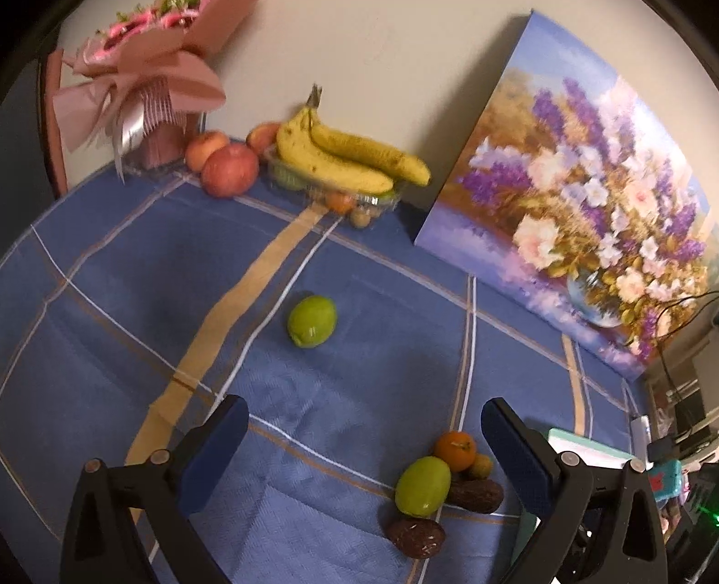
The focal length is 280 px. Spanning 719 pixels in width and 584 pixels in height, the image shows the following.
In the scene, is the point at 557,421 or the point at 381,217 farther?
the point at 381,217

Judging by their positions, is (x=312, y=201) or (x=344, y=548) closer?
(x=344, y=548)

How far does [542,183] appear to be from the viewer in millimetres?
280

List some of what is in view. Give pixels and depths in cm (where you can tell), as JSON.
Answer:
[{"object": "pink bouquet", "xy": [143, 80]}, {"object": "lone green fruit", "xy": [311, 321], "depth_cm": 21.8}]

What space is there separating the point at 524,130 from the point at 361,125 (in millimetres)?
230

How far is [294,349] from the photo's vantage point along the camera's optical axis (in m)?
0.225

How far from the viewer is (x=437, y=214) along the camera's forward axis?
343 mm

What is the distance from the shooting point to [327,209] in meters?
0.361

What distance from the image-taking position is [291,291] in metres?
0.260

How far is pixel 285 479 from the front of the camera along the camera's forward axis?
16.0 centimetres

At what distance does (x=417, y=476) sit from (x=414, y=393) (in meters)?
0.081

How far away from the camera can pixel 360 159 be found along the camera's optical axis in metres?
0.332

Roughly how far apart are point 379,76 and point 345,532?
1.662ft

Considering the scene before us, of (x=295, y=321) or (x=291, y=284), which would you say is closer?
(x=295, y=321)

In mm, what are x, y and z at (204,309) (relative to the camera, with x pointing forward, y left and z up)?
(220, 137, -13)

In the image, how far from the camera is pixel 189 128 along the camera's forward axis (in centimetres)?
31.1

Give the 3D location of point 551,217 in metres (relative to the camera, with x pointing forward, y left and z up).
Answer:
(0.297, -0.252, 0.103)

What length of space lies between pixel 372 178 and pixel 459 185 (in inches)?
4.27
